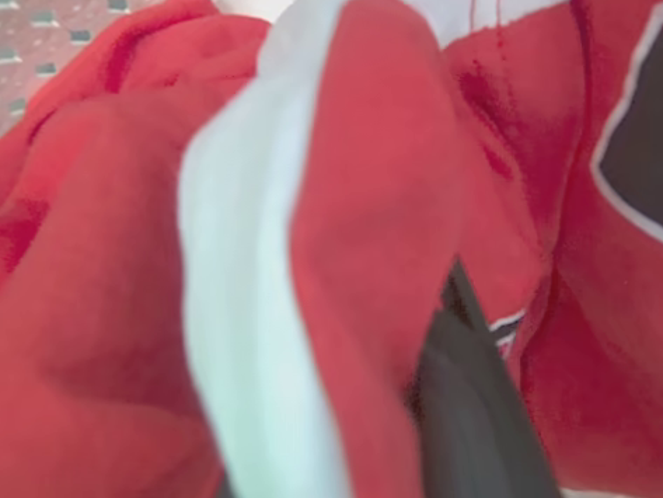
Query: camera to point <562, 135> distance pls
Result: It's about 11.0 centimetres away.
Query: Find the distance between point <191, 56> and the camera.
Result: Somewhere near 16.0 centimetres.
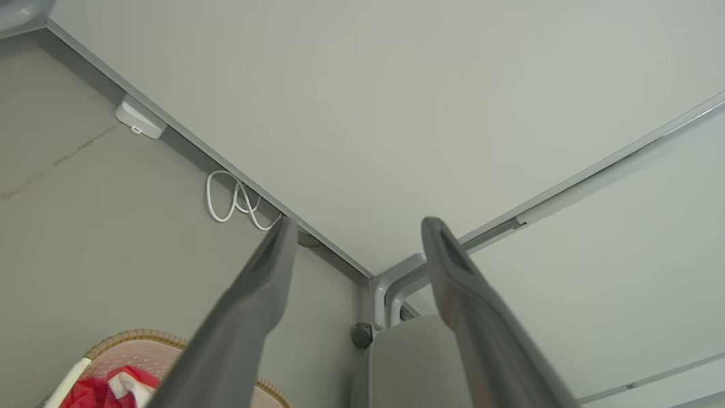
Query: camera to point <71, 26> distance pls
Result: It's about 58.4 centimetres away.
Query: Find the distance between point <494, 263> and the camera.
Result: Somewhere near 93.1 centimetres.
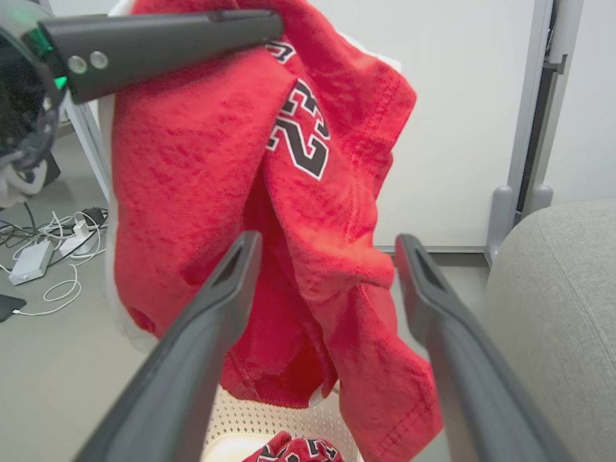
Query: camera to the black numeral @ <300, 135> distance pls
Result: It's about 12.3 centimetres away.
Query: Find the distance between point <286, 370> and the camera.
Result: Somewhere near 19.7 centimetres.
